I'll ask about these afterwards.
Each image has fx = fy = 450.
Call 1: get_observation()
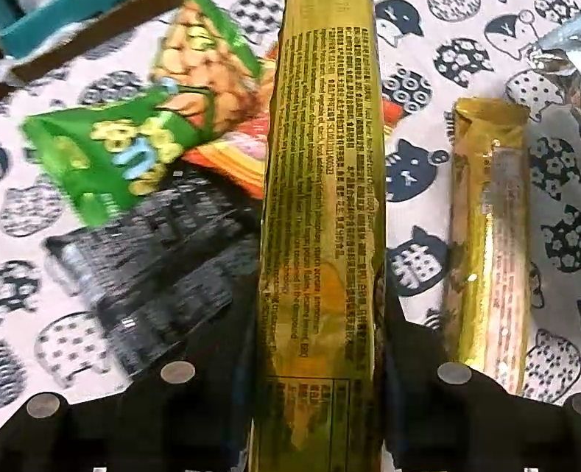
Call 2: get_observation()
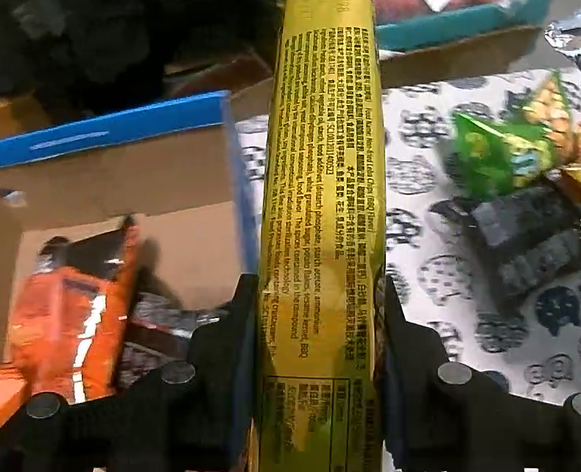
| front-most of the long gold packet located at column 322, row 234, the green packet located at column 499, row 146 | The long gold packet. |
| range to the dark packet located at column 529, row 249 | 28 cm. |
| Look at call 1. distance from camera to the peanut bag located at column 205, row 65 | 21 cm. |
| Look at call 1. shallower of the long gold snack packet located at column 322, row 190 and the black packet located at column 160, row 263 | The long gold snack packet. |
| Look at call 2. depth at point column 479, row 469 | 6 cm. |
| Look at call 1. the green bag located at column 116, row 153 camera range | 20 cm. |
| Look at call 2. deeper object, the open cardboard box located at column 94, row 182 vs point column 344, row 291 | The open cardboard box located at column 94, row 182. |
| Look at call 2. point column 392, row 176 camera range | 34 cm. |
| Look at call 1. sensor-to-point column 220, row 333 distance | 10 cm. |
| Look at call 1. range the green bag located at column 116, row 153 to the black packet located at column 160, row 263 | 6 cm. |
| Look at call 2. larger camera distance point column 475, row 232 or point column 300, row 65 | Point column 475, row 232. |
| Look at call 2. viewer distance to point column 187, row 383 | 8 cm. |
